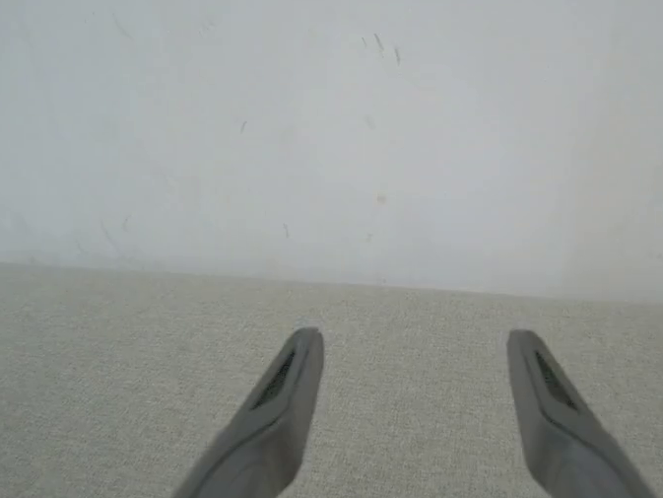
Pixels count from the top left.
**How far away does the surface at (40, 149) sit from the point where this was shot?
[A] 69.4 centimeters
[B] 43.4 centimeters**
[A]

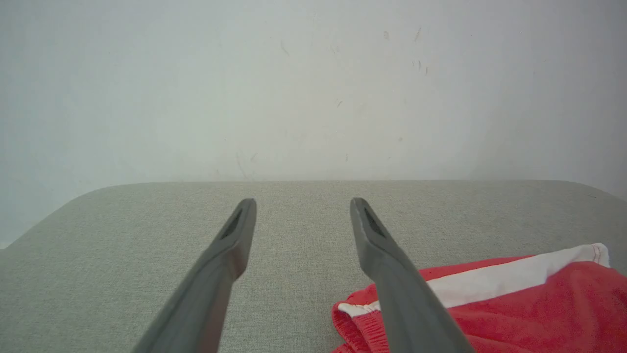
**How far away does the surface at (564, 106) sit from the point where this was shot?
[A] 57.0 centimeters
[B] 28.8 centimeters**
[A]

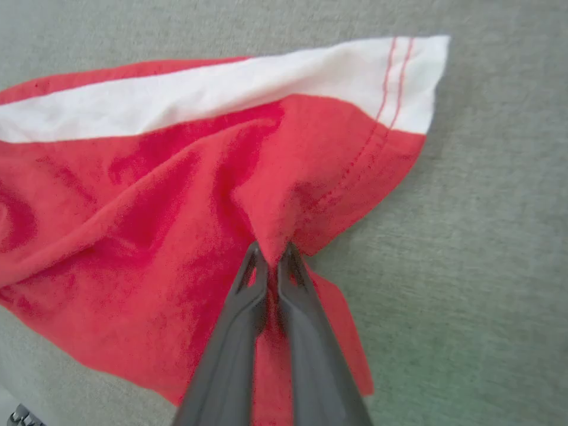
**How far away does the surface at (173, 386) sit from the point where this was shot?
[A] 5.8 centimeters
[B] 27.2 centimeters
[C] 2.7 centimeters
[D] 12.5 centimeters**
[D]

